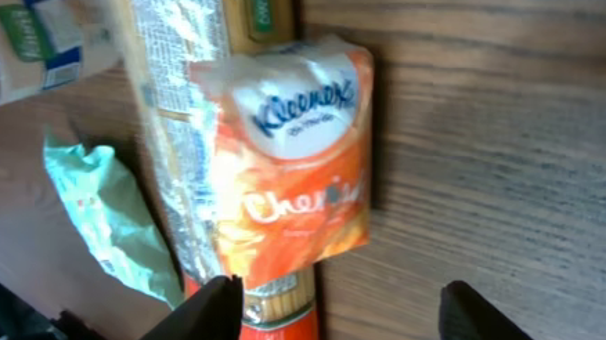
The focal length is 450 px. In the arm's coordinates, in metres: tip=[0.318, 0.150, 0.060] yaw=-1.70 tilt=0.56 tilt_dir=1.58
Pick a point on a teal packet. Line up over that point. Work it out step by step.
Teal packet: at (93, 180)
Going straight down, the gripper lands at: (452, 160)
Gap right in the picture ≈ -0.189 m
Gap up in the picture ≈ -0.063 m
Picture right, in the arm's axes = (cos(yaw), sin(yaw)) = (cos(-1.70), sin(-1.70)) = (-0.129, -0.992)
Picture up, in the arm's axes = (-sin(yaw), cos(yaw)) = (0.992, -0.129)
Move = gap right · picture right + gap up · picture up = -0.189 · (-0.129, -0.992) + (-0.063) · (0.992, -0.129) = (-0.038, 0.196) m
Goal = tip + move = (0.318, 0.150) + (-0.038, 0.196) = (0.280, 0.346) m
Length of the move = √((-0.038)² + 0.196²) = 0.200 m
Lined up before moving (within 0.02 m)? 0.200 ≥ 0.02, so no
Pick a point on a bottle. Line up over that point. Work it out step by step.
Bottle: at (4, 29)
Going straight down, the gripper lands at: (452, 160)
Gap right in the picture ≈ -0.158 m
Gap up in the picture ≈ 0.032 m
Picture right, in the arm's axes = (cos(yaw), sin(yaw)) = (cos(-1.70), sin(-1.70)) = (-0.129, -0.992)
Picture up, in the arm's axes = (-sin(yaw), cos(yaw)) = (0.992, -0.129)
Move = gap right · picture right + gap up · picture up = -0.158 · (-0.129, -0.992) + 0.032 · (0.992, -0.129) = (0.052, 0.153) m
Goal = tip + move = (0.318, 0.150) + (0.052, 0.153) = (0.370, 0.303) m
Length of the move = √(0.052² + 0.153²) = 0.162 m
Lined up before moving (within 0.02 m)? 0.162 ≥ 0.02, so no
